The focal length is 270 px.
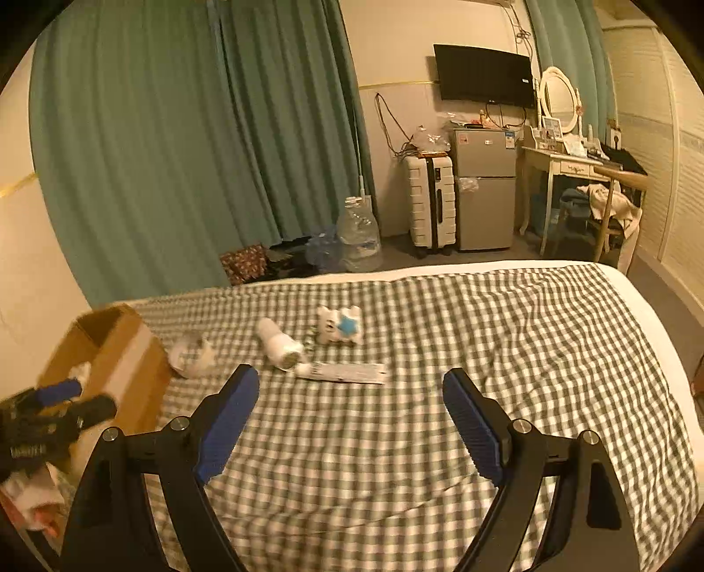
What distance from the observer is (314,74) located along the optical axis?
135.8 cm

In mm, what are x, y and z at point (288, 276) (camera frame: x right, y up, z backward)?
(-370, 111, -1580)

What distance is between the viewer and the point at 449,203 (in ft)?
4.63

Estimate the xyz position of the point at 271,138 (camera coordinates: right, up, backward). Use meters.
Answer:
(-0.578, 1.137, -1.660)

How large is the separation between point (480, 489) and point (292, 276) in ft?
4.92

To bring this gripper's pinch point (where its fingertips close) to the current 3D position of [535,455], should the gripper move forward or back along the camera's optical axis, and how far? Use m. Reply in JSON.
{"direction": "back", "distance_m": 0.076}

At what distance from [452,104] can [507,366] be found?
5.798 feet

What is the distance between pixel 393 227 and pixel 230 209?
1150mm

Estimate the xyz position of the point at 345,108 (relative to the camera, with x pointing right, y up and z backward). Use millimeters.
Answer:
(-40, 1251, -1493)

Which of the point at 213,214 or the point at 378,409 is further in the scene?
the point at 213,214

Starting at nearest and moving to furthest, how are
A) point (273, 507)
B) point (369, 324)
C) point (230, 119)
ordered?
point (273, 507)
point (369, 324)
point (230, 119)

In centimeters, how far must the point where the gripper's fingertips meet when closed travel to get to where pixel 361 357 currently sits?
22.1

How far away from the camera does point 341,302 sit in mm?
423

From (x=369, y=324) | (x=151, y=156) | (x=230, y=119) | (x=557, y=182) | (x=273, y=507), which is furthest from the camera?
(x=230, y=119)

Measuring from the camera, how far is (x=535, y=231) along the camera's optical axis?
156.8cm

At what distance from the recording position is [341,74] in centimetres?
135.0

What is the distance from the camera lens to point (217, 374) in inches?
14.21

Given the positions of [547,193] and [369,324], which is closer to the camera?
[369,324]

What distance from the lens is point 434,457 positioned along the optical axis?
0.22m

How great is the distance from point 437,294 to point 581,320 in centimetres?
23.2

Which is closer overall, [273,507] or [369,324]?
[273,507]

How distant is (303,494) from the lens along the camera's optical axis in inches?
8.38

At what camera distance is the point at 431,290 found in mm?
381

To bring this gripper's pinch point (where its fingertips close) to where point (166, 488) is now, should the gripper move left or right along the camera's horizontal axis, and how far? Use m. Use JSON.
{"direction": "left", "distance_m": 0.047}

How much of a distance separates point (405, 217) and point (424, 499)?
1847 mm

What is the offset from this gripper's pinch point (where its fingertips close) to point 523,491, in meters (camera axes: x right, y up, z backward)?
(0.041, -0.012, 0.086)

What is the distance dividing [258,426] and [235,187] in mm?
1742
